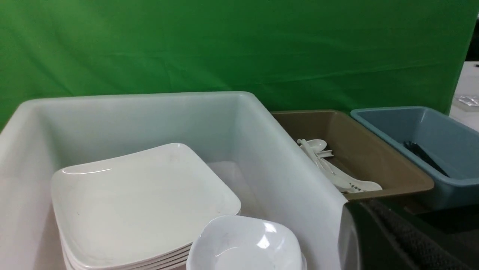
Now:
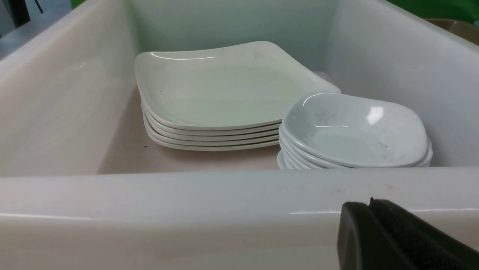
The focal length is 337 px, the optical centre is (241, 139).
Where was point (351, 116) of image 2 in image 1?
[248, 236]
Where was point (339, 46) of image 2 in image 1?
[243, 144]
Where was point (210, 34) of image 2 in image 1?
[126, 140]
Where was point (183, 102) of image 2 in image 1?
[101, 223]
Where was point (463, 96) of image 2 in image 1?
[323, 227]
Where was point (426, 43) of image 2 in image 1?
[298, 173]
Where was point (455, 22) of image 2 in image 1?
[335, 114]
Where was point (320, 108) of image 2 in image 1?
[222, 231]
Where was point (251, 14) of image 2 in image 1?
[163, 122]
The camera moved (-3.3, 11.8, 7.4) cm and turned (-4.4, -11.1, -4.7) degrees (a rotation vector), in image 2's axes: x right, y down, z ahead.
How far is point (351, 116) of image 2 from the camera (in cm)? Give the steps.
Same point in image 1: (248, 236)
Lens distortion: small
Corrected for the turn = (248, 236) rotated by (4.4, 11.1, 4.7) degrees = (307, 213)
Parallax in y = 213 - 116 = 97 px
Pixels from centre = 213 - 139 = 74 px
Depth = (focal length * move down - pixels from centre * move ahead) / parallax = (337 * 11.8 - 74 * 7.4) / 97 = (3976.6 - 547.6) / 97 = 3429 / 97 = 35.4 cm
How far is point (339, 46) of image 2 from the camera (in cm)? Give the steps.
Same point in image 1: (243, 144)
Lens distortion: small
Corrected for the turn = (243, 144) rotated by (4.4, 11.1, 4.7) degrees = (310, 121)
Parallax in y = 121 - 46 = 75 px
Pixels from centre = 121 - 139 = -18 px
Depth = (focal length * move down - pixels from centre * move ahead) / parallax = (337 * 11.8 - (-18) * 7.4) / 75 = (3976.6 - (-133.2)) / 75 = 4109.8 / 75 = 54.8 cm
